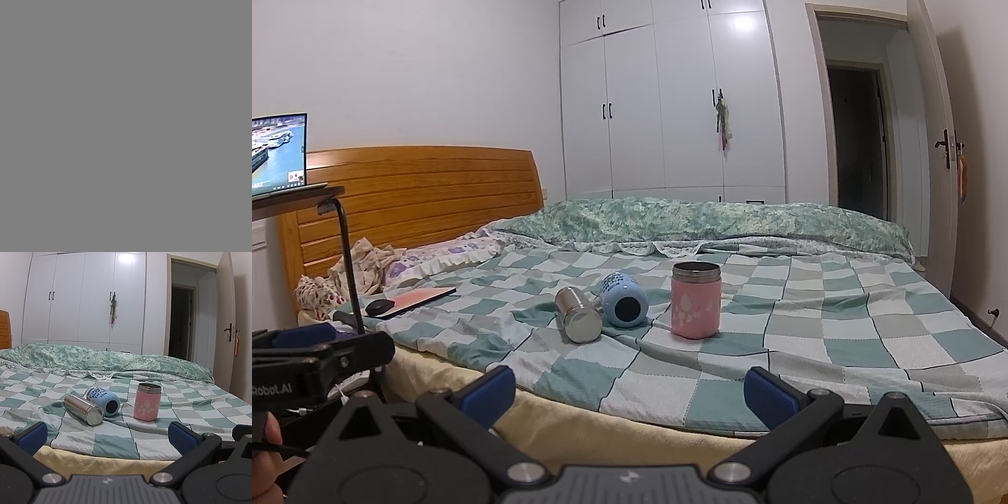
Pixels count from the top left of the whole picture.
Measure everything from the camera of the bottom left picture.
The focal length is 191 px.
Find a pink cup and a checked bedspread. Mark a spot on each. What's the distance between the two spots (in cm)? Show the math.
Pink cup: pixel (146, 401), depth ≈ 57.9 cm
Checked bedspread: pixel (12, 402), depth ≈ 63.6 cm
Difference across the image ≈ 47.4 cm
Depth difference = 63.6 - 57.9 = 5.7 cm
Straight-line distance = √(difference across the image² + depth difference²) = √(47.4² + 5.7²) = 47.7 cm
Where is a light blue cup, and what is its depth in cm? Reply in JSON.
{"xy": [103, 401], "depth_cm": 59.5}
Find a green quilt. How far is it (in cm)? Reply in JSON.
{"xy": [104, 359], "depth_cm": 139.3}
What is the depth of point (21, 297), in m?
2.324
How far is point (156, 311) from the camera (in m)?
2.345
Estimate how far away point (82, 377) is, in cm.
120.4
